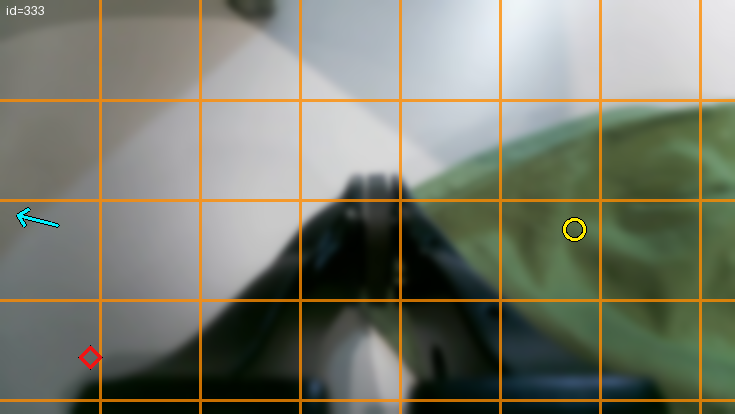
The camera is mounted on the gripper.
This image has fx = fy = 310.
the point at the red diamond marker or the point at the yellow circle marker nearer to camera the point at the red diamond marker
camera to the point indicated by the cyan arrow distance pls ~12.2 centimeters
